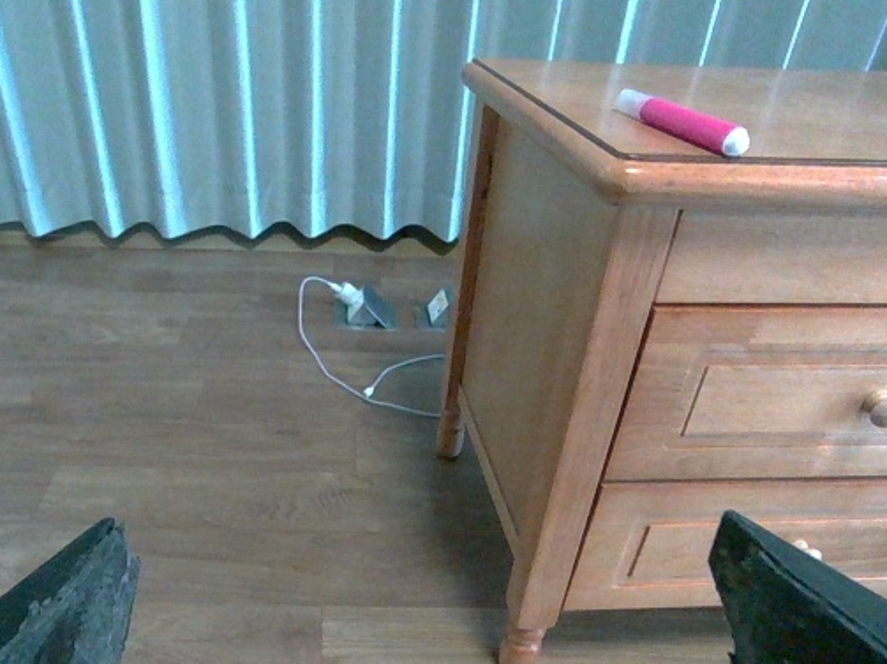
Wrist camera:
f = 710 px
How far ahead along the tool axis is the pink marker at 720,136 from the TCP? ~13.4 inches
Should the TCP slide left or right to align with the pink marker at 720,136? right
